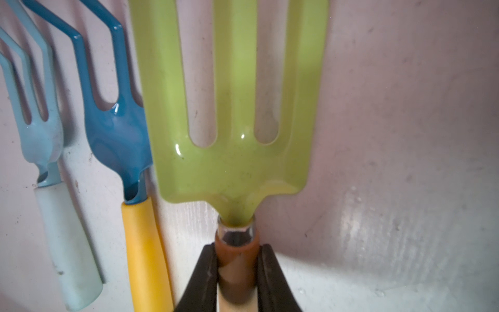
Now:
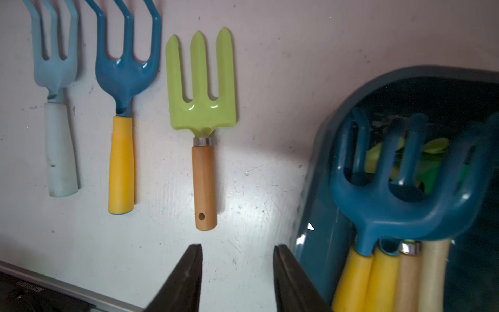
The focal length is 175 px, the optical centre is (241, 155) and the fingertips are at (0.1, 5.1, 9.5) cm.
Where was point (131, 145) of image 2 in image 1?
[157, 240]
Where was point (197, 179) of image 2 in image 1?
out of view
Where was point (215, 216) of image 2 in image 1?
out of view
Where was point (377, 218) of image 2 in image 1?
out of view
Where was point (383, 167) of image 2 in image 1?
out of view
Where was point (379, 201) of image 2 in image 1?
out of view
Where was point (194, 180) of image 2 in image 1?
out of view
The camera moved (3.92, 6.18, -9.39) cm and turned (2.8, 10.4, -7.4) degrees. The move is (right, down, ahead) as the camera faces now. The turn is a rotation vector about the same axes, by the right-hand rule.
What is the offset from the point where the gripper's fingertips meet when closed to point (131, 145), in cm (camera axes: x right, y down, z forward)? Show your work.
In image 1: (157, 240)
Lens distortion: small
With the camera's turn undone = (157, 240) rotated by (-2.8, -10.4, 7.4) degrees = (98, 247)
Parallax in y = 247 − 145 = 102 px
Pixels from centre = 247 − 155 = 92 px
Depth = (focal length × move down − pixels from centre × move ahead) ÷ parallax = (175 × 6.18 − 92 × (-9.39)) ÷ 102 = (1081.5 − (-863.88)) ÷ 102 = 1945.38 ÷ 102 = 19.1 cm
Right of the camera = (x − centre x) × depth ÷ focal length = (131 − 241) × 19.1 ÷ 175 = -12.0 cm
Down from the camera = (y − centre y) × depth ÷ focal length = (145 − 155) × 19.1 ÷ 175 = -1.1 cm
Offset = (right, down, depth) − fingertips = (-12.0, -1.1, 19.1) − (0.1, 5.1, 9.5) = (-12.1, -6.2, 9.6) cm
Between the fingers? no
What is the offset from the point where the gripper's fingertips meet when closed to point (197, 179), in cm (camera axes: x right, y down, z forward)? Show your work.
In image 1: out of view, so can't triangulate
Depth by eye ≈ 17.7 cm
Right of the camera = (x − centre x) × depth ÷ focal length = (197 − 241) × 17.7 ÷ 175 = -4.5 cm
Down from the camera = (y − centre y) × depth ÷ focal length = (179 − 155) × 17.7 ÷ 175 = 2.4 cm
Offset = (right, down, depth) − fingertips = (-4.5, 2.4, 17.7) − (0.1, 5.1, 9.5) = (-4.6, -2.7, 8.2) cm
Between the fingers? no
